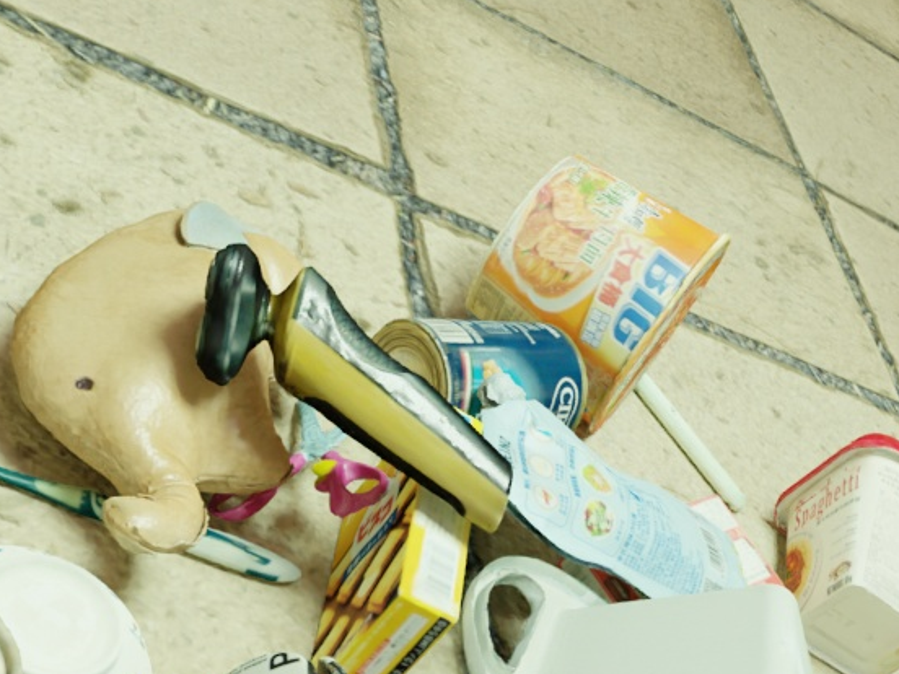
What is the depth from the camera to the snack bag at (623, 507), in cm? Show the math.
Edge pixels: (488, 398), (748, 582)
Actual size across the view ≈ 17.0 cm
Size in the image = √((748 − 488)² + (582 − 398)²) = 319 px
Focal length ≈ 1490 px
Depth = focal length × actual size ÷ size in the image = 1490 × 17.0 ÷ 319 = 79.4 cm
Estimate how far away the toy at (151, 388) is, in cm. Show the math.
Edge pixels: (57, 266), (204, 530)
Actual size across the view ≈ 13.9 cm
Size in the image = √((204 − 57)² + (530 − 266)²) = 302 px
Depth = focal length × actual size ÷ size in the image = 1490 × 13.9 ÷ 302 = 68.6 cm
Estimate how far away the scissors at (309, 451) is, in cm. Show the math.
Edge pixels: (213, 517), (319, 413)
Actual size across the view ≈ 7.3 cm
Size in the image = √((319 − 213)² + (517 − 413)²) = 148 px
Depth = focal length × actual size ÷ size in the image = 1490 × 7.3 ÷ 148 = 73.5 cm
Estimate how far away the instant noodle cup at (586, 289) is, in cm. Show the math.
Edge pixels: (717, 232), (580, 435)
Actual size across the view ≈ 15.3 cm
Size in the image = √((717 − 580)² + (435 − 232)²) = 245 px
Depth = focal length × actual size ÷ size in the image = 1490 × 15.3 ÷ 245 = 93.0 cm
